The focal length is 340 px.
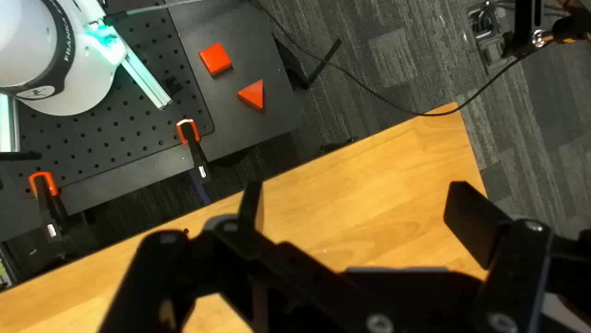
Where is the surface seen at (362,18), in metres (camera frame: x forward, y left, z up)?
(1.409, -0.273, 0.620)

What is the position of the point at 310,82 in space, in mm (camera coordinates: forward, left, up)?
(1366, -54, 344)

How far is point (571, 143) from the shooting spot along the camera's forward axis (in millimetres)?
1610

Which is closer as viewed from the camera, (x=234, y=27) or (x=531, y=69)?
(x=234, y=27)

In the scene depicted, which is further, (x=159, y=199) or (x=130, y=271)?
(x=159, y=199)

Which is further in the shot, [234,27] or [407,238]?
[407,238]

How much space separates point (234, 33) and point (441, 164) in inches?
18.04

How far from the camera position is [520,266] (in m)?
0.09

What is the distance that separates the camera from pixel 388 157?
2.120 ft

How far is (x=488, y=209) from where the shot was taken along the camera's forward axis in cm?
13.0

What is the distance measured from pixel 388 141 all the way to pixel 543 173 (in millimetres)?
1363

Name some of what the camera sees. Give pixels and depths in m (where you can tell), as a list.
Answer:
- dark band [64,57]
- oval badge [37,92]: 0.417 m

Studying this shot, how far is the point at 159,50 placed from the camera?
0.55m

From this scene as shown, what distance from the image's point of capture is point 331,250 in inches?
24.89

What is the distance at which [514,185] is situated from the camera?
1.56m

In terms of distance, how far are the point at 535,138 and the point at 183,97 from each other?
1636 millimetres

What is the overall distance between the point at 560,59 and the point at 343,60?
41.20 inches

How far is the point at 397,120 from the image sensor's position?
1.46 meters
